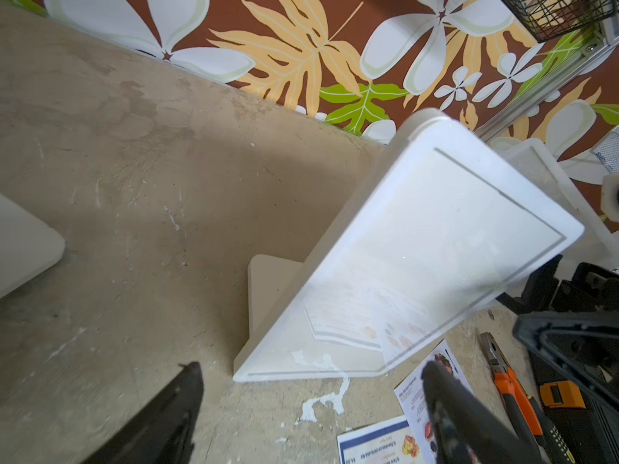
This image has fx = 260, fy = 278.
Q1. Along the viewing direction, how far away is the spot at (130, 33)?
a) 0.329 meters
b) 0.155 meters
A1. a)

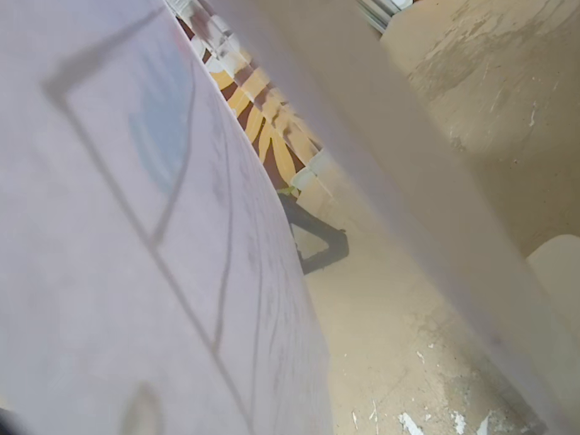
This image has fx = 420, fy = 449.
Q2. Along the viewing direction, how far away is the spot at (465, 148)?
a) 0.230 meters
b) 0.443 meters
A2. b)

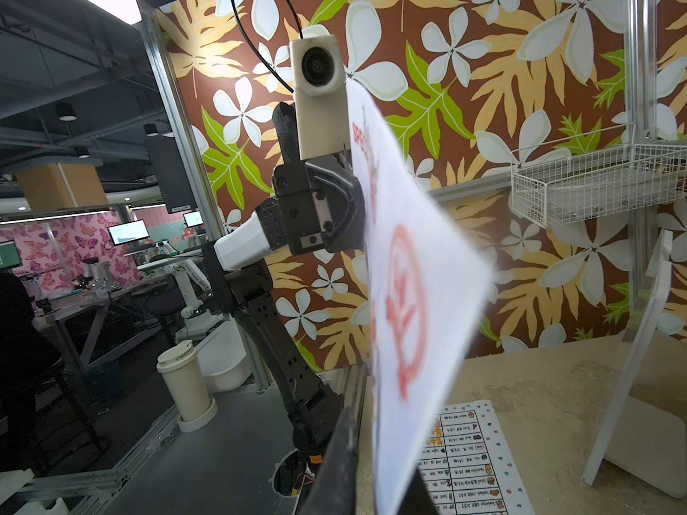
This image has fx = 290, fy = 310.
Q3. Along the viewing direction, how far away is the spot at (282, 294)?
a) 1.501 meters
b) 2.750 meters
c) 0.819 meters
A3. c)

